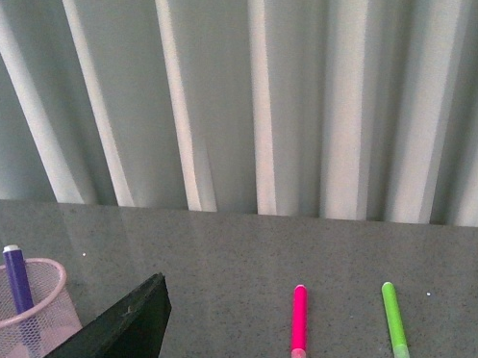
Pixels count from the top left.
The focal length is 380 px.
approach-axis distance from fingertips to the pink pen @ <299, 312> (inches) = 9.5
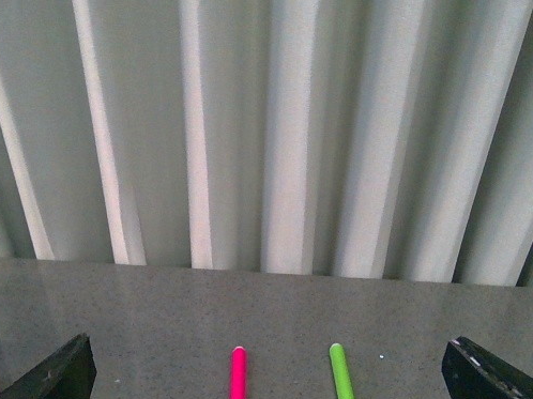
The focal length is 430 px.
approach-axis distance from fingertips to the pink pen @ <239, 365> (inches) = 10.2
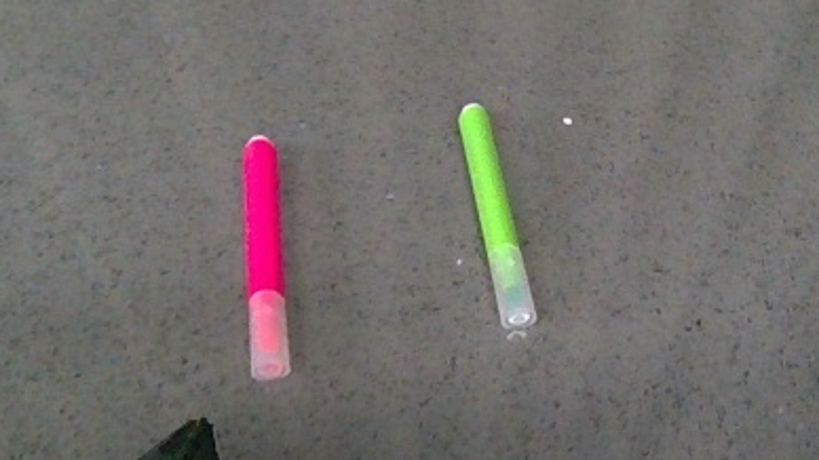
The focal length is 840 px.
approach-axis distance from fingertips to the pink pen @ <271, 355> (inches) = 7.7
